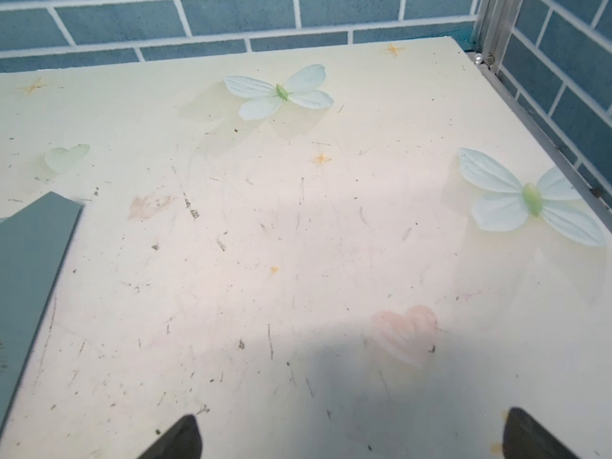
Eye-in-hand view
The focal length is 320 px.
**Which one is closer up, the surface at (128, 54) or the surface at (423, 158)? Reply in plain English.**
The surface at (423, 158) is nearer the lens.

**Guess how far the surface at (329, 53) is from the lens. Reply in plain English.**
The surface at (329, 53) sits about 37.0 centimeters away.

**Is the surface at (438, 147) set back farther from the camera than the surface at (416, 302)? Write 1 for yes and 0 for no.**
1

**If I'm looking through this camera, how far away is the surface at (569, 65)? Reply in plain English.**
Looks like 28.5 centimeters.

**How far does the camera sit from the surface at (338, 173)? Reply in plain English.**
I'd say 24.8 centimeters.

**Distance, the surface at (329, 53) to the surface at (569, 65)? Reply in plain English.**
Somewhere around 24.4 centimeters.

